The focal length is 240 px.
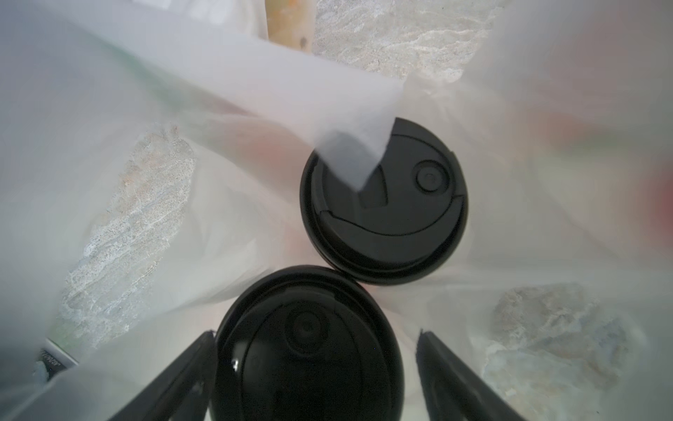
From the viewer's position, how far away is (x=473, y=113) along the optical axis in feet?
1.067

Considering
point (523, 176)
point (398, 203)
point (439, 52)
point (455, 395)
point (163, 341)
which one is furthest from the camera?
point (439, 52)

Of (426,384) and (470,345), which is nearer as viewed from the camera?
(426,384)

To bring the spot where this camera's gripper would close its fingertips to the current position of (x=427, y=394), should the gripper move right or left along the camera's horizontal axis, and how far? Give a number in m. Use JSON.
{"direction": "right", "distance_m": 0.039}

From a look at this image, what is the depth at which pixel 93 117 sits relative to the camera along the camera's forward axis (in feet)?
1.198

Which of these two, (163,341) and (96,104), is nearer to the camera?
(163,341)

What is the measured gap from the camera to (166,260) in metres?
0.302

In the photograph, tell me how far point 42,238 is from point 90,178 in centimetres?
9.4

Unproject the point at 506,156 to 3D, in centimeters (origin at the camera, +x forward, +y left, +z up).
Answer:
(30.7, -24.1, 6.6)

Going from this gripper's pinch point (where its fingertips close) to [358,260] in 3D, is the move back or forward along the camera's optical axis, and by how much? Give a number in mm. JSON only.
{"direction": "forward", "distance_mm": 26}

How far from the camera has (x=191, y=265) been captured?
0.978ft

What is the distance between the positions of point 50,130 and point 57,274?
0.217 metres

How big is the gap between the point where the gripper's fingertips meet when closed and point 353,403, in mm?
29

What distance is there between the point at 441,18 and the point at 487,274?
363mm

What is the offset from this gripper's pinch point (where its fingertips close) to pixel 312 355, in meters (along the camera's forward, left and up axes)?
(0.008, 0.005, -0.009)

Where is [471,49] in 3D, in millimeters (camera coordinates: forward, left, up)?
(351, -224, 224)

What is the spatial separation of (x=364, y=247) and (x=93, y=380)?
1.180 feet

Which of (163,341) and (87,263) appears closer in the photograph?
(163,341)

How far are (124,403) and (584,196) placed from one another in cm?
58.3

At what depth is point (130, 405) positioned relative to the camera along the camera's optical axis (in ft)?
0.201

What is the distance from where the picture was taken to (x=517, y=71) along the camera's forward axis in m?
0.337

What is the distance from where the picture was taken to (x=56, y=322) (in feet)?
0.951

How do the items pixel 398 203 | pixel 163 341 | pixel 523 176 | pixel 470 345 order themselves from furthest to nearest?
pixel 523 176 > pixel 163 341 > pixel 470 345 > pixel 398 203

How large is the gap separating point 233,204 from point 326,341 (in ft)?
0.820

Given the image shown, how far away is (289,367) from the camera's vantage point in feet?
0.334

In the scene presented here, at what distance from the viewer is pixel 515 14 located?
14.27 inches

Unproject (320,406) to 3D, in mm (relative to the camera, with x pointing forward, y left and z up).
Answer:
(98, 0, -76)
